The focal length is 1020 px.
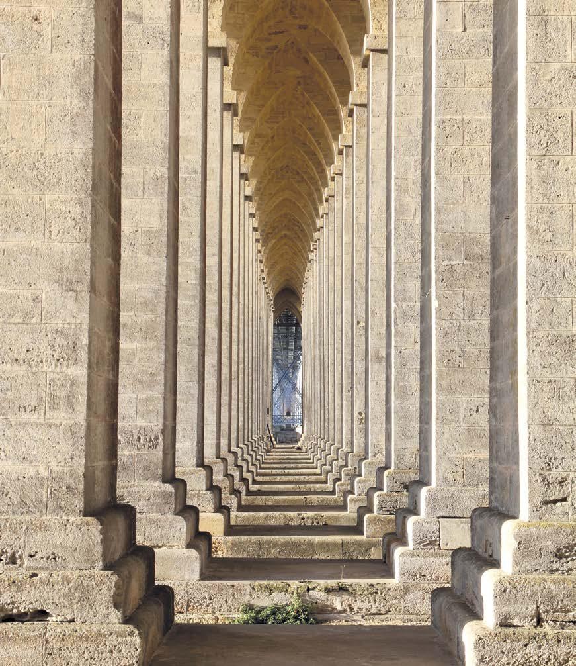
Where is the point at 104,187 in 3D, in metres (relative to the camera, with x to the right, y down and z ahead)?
(-1.12, -0.89, 6.23)

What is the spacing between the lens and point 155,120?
9656 millimetres

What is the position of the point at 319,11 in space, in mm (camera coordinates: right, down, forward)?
(626, -6466, 20547)

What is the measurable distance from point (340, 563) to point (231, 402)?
7.52m

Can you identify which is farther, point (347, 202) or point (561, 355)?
point (347, 202)

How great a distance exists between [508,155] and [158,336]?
4.16 meters

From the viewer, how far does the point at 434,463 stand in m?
9.28

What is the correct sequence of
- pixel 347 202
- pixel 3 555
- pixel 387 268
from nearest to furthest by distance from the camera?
1. pixel 3 555
2. pixel 387 268
3. pixel 347 202

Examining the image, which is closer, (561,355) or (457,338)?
(561,355)

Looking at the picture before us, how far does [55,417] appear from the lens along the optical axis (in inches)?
226

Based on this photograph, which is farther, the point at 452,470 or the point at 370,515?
the point at 370,515

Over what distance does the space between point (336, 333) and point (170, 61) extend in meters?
15.3

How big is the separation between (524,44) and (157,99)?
4570 millimetres

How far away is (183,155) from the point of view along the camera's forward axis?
39.8 ft

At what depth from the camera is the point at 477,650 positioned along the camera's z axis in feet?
18.3

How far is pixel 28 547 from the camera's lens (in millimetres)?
5590

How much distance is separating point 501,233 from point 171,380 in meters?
4.29

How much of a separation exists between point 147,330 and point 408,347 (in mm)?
3564

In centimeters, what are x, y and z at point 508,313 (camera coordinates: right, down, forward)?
(134, -12, 618)

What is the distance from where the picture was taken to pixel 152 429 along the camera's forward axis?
30.6 feet

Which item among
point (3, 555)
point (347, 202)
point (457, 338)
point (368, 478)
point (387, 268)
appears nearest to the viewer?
point (3, 555)

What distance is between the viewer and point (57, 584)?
18.1 feet

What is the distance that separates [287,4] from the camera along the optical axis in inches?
828
